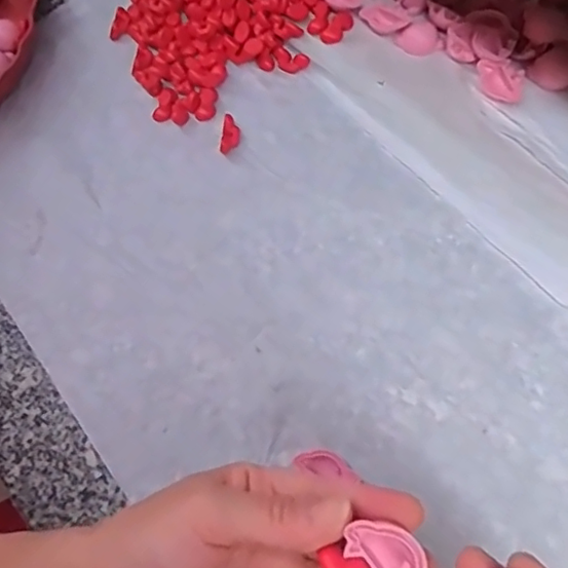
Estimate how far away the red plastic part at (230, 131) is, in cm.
46.6
